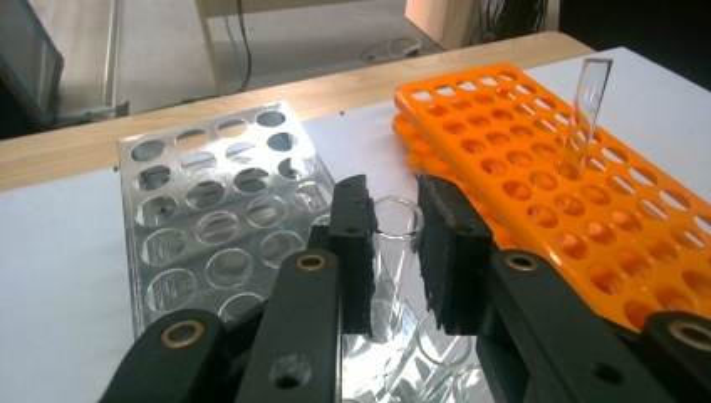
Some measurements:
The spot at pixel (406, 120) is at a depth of 306 mm.
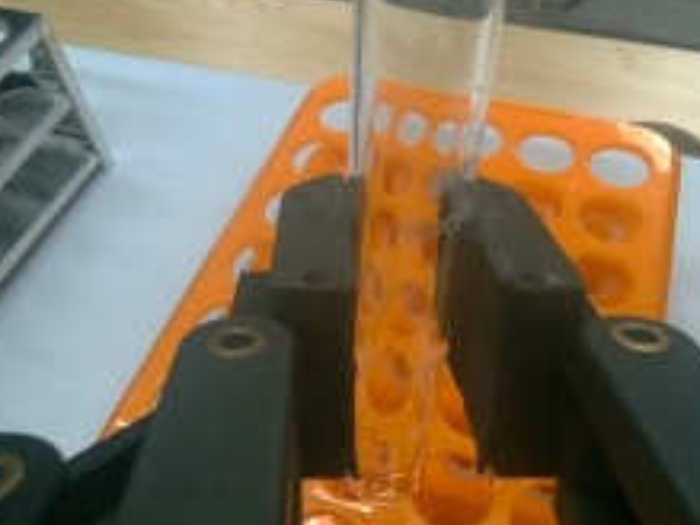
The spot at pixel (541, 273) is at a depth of 79 mm.
